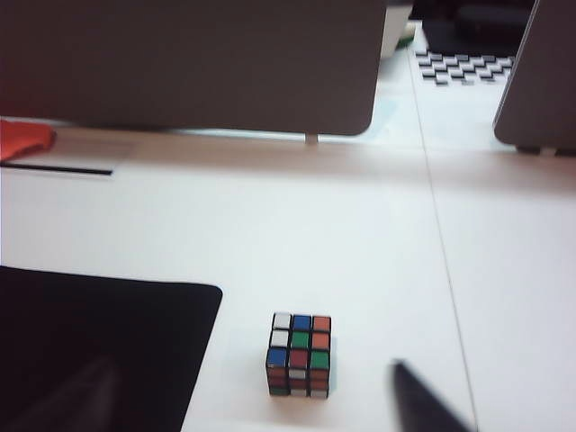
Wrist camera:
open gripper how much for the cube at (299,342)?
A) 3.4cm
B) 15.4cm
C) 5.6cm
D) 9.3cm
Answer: C
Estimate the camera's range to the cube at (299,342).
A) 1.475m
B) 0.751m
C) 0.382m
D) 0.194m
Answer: C
